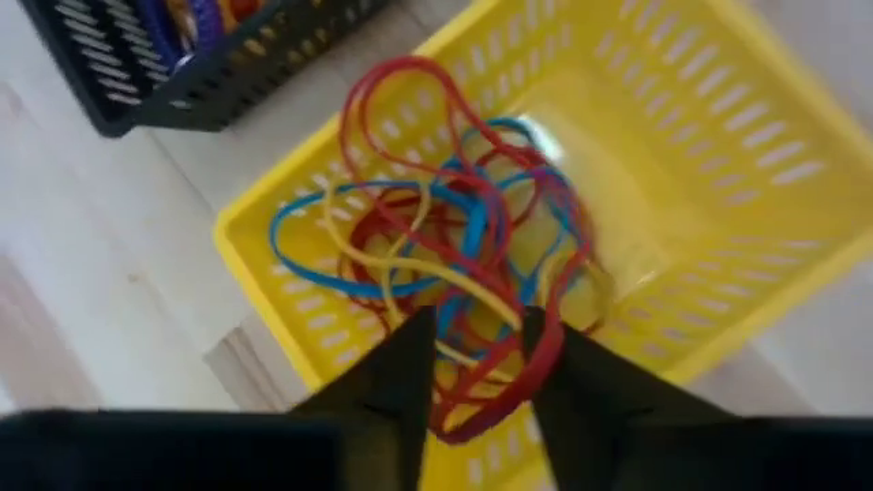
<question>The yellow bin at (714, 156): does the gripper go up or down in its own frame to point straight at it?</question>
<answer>Move up.</answer>
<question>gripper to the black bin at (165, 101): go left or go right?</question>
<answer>From what I can see, left.</answer>
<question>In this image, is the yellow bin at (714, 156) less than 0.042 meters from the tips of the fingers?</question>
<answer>No</answer>
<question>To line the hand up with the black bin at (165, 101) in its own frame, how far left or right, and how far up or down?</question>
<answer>Go 0.099 meters left and 0.050 meters up.</answer>
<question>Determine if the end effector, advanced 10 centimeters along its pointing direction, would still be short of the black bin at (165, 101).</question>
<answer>No</answer>
